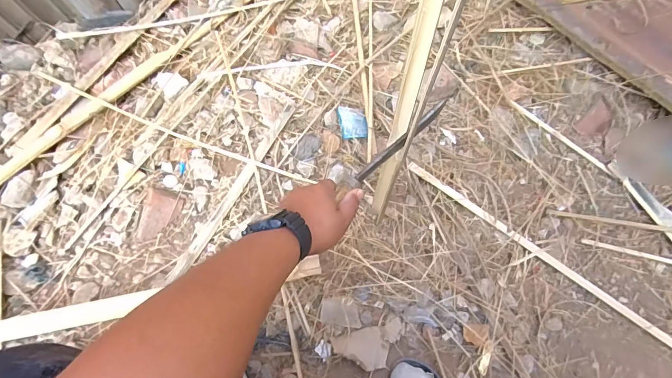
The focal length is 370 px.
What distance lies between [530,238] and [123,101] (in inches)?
33.51

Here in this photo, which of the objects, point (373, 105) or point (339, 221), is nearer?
point (339, 221)

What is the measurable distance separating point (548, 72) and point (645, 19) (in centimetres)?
19.8

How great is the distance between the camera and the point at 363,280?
2.210ft

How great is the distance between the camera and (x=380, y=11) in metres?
0.805

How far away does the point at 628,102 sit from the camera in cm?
74.1

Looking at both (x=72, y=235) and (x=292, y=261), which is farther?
(x=72, y=235)

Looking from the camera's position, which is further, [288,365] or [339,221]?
[288,365]

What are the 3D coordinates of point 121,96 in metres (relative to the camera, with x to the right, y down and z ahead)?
(-0.441, -0.190, 0.753)

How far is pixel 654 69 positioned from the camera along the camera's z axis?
683mm

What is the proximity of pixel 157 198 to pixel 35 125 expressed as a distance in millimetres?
300

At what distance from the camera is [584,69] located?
750 millimetres

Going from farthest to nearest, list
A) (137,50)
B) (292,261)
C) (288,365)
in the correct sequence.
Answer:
(137,50) → (288,365) → (292,261)

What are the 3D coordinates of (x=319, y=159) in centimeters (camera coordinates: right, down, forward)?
(-3.2, -6.0, 73.3)

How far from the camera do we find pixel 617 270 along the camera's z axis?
0.664m

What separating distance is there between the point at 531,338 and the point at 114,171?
2.673ft

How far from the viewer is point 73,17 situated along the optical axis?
2.572 ft

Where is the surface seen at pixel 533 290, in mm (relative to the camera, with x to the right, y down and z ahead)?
(353, 182, 656)

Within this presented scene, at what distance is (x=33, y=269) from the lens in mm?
662

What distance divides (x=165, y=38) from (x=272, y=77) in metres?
0.244

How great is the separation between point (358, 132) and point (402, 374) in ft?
1.454

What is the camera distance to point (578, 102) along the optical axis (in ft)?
2.459

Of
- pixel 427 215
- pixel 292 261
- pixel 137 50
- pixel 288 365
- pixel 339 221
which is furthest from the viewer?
pixel 137 50
